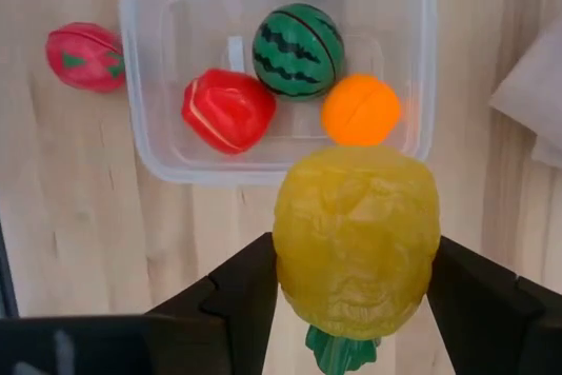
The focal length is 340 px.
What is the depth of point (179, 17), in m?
0.27
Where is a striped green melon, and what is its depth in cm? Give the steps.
Position in the image: (297, 51)
Edge pixels: (253, 52), (343, 52)
Apparent size = 343 - 253 = 90 px
Real size: about 5.6 cm
Distance from the camera = focal length * real size / apparent size = 340 * 5.6 / 90 = 21.2 cm
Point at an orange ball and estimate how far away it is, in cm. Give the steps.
Position in the image: (360, 110)
Edge pixels: (322, 109), (400, 109)
Apparent size = 400 - 322 = 78 px
Real size: about 4.9 cm
Distance from the camera = focal length * real size / apparent size = 340 * 4.9 / 78 = 21.4 cm
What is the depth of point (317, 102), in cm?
26.5
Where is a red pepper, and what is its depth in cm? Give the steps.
Position in the image: (227, 110)
Edge pixels: (192, 80), (262, 136)
Apparent size = sqrt((262 - 192)^2 + (136 - 80)^2) = 90 px
Real size: about 5.7 cm
Distance from the camera = focal length * real size / apparent size = 340 * 5.7 / 90 = 21.5 cm
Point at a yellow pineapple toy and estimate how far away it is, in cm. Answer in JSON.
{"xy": [357, 241], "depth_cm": 8.3}
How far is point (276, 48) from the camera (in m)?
0.20
